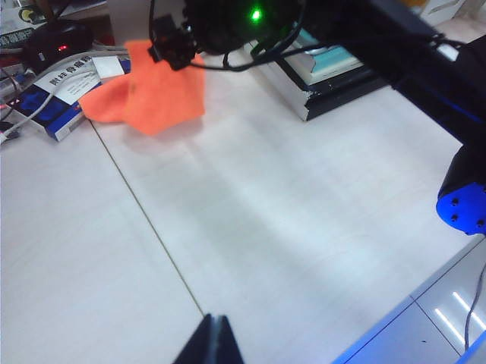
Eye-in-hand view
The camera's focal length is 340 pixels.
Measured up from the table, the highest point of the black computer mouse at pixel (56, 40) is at 8 centimeters.
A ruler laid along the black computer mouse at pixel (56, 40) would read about 11 centimeters.
